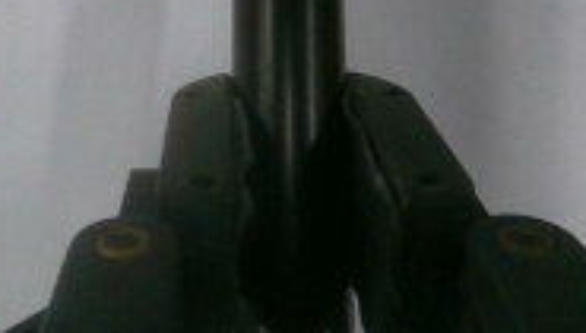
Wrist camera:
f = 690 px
In the real scene, point (451,93) and point (403,217) are separated by 3 inches, point to point.
In this image, the depth of point (112,150) is roughly 5 inches.
Between point (549,103) and point (112,150), the distance is 4 inches.
